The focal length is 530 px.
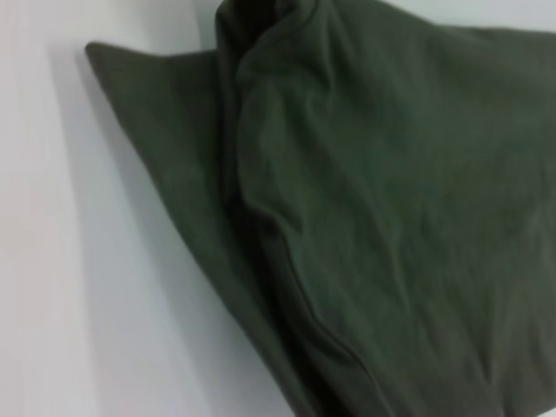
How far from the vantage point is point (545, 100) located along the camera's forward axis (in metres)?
0.40

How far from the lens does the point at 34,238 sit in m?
0.22

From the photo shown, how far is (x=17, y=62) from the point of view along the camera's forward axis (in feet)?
0.77

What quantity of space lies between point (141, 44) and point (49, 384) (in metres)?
0.16

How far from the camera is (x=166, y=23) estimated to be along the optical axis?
0.905ft

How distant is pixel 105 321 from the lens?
22.4cm

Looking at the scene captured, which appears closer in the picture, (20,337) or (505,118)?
(20,337)

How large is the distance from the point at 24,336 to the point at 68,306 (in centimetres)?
1.9

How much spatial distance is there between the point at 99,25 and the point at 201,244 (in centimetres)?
11.8

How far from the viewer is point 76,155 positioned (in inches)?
9.31

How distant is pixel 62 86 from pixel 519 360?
289 mm

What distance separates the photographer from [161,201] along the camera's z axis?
0.25 metres

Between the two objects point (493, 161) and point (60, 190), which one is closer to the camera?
point (60, 190)

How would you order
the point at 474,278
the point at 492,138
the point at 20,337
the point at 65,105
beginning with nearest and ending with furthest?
the point at 20,337
the point at 65,105
the point at 474,278
the point at 492,138

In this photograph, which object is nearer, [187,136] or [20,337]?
[20,337]

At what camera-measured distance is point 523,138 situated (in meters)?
0.38

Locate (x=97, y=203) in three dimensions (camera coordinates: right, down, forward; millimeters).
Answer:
(-77, -4, 235)

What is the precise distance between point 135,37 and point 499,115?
0.829ft

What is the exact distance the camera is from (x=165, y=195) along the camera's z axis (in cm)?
24.6

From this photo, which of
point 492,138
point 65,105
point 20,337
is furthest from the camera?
point 492,138

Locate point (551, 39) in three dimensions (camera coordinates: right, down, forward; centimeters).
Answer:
(22.7, -14.1, 43.4)

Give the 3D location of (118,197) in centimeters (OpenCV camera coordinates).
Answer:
(-7.0, -0.7, 24.0)

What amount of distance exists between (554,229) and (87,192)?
0.30 metres
